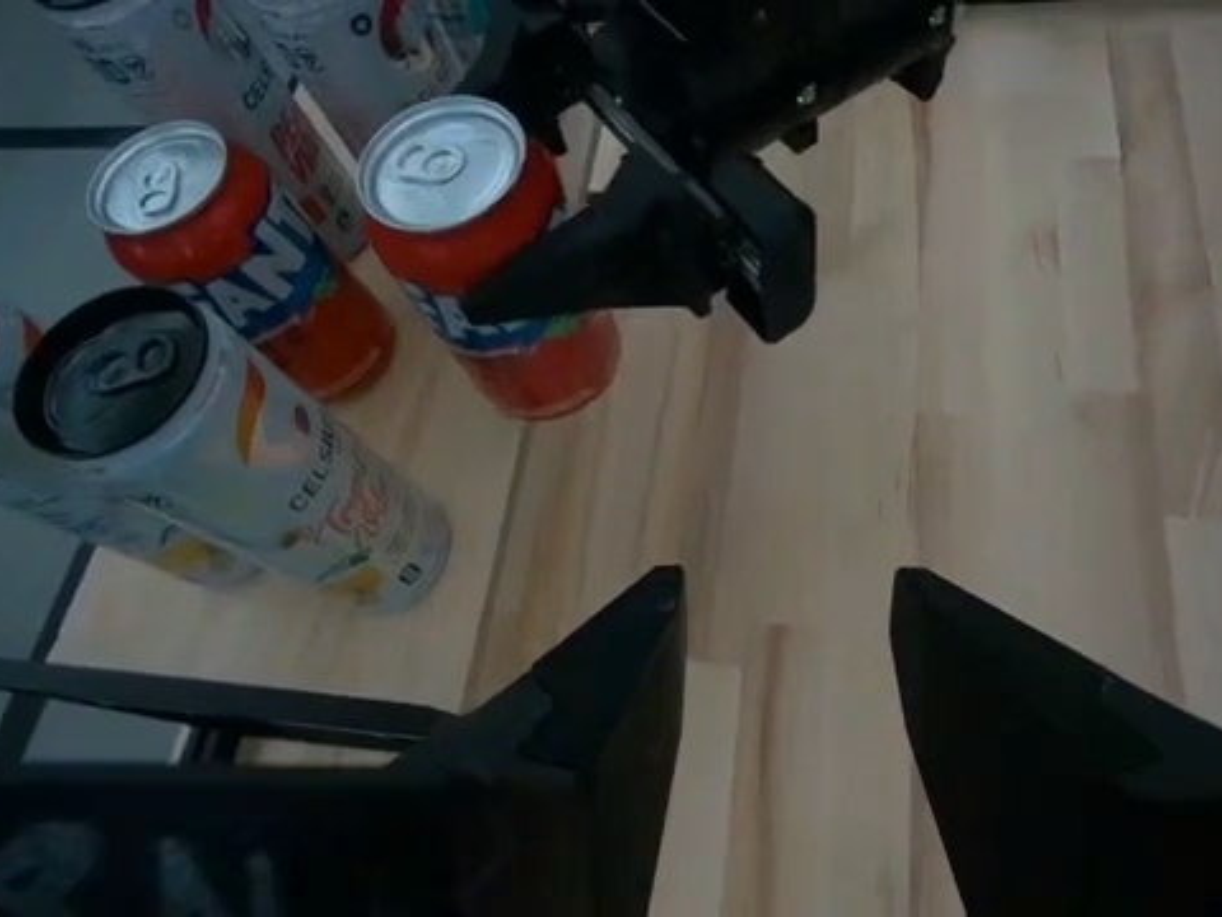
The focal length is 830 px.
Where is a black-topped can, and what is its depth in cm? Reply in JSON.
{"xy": [159, 406], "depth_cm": 21.6}
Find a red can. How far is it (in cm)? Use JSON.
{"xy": [210, 233], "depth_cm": 29.7}
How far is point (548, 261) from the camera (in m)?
0.253
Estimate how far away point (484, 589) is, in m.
0.347
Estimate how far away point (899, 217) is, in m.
0.581
